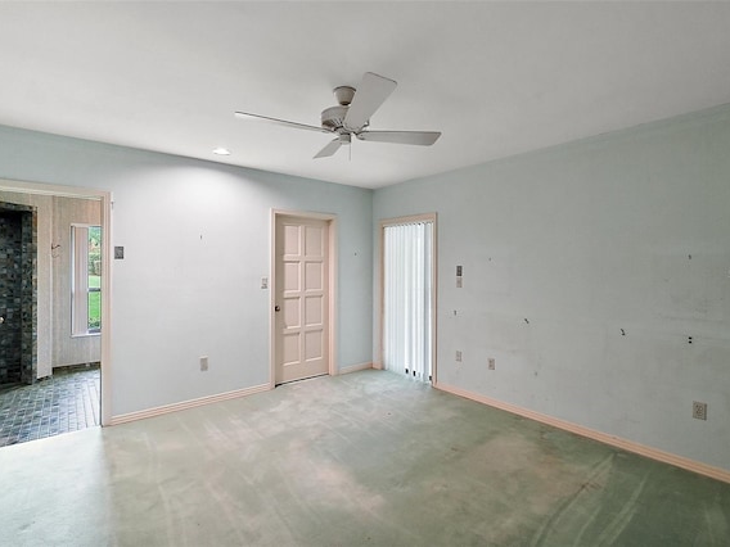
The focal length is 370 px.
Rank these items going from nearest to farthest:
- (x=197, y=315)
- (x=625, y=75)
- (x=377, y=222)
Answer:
(x=625, y=75) < (x=197, y=315) < (x=377, y=222)

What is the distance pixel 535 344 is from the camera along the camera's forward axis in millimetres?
3478

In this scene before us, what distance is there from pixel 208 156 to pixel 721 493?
4650mm

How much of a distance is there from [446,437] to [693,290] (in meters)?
2.09

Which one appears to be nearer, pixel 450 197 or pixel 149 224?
pixel 149 224

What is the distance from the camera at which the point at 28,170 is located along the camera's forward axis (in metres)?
2.91

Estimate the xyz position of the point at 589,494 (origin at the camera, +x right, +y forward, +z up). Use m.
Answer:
(1.38, 2.31, -1.36)

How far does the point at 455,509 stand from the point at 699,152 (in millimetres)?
2874

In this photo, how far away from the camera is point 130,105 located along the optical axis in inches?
97.0

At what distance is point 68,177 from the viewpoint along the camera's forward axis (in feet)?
10.1

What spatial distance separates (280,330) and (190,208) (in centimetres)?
170

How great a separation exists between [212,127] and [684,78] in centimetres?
306

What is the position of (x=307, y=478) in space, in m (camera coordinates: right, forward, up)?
(-0.38, 2.47, -1.36)

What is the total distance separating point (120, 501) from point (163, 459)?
0.50 m

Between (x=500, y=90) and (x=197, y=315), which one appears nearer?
(x=500, y=90)

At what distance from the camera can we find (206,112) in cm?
257

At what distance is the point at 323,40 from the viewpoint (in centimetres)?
176

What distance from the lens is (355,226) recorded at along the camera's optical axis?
5.01 metres

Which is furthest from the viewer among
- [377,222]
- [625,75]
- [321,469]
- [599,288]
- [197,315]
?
[377,222]

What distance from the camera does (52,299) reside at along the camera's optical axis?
482 cm

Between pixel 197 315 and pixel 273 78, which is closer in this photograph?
pixel 273 78

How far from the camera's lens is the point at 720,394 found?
2510 millimetres

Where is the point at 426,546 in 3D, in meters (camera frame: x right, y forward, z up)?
(0.31, 1.87, -1.37)
